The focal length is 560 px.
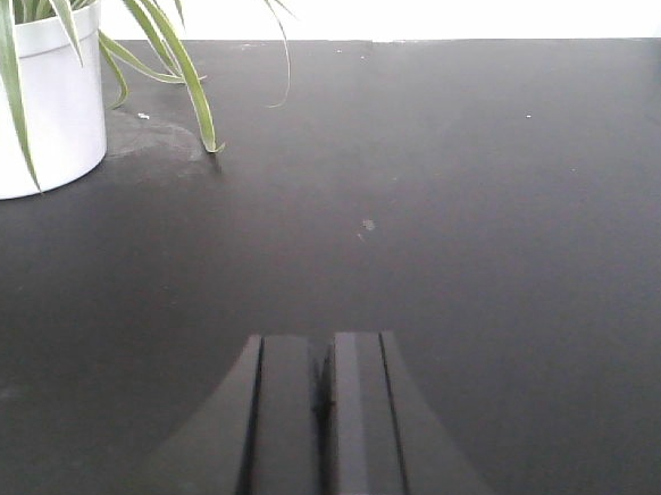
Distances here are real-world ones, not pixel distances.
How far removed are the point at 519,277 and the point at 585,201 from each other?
125 mm

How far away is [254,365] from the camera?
107mm

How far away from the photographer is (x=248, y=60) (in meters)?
0.72

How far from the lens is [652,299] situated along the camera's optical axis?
1.154ft

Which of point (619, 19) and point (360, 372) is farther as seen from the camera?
point (619, 19)

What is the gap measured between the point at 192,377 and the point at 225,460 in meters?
0.23

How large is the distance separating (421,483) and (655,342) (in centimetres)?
30.1

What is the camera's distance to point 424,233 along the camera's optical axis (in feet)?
1.33

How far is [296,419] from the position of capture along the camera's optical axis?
93mm

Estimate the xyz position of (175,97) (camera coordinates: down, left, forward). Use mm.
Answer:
(-167, 171, 614)

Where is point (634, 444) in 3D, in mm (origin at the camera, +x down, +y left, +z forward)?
(92, -141, 267)

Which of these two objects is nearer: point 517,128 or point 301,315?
point 301,315

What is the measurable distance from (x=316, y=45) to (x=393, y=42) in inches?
4.50

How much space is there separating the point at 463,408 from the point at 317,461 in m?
0.21

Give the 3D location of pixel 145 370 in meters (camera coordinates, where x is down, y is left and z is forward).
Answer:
(0.065, 0.097, 0.297)

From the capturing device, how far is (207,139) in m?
0.51

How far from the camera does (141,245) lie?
0.39 meters

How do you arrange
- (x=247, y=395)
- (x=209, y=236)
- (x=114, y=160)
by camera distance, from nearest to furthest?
(x=247, y=395) → (x=209, y=236) → (x=114, y=160)

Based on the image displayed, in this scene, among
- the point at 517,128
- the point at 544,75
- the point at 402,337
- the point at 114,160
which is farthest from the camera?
the point at 544,75

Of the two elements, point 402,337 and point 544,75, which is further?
point 544,75

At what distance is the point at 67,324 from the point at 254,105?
1.144 ft

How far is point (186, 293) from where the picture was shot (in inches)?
13.69

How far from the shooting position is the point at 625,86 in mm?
662
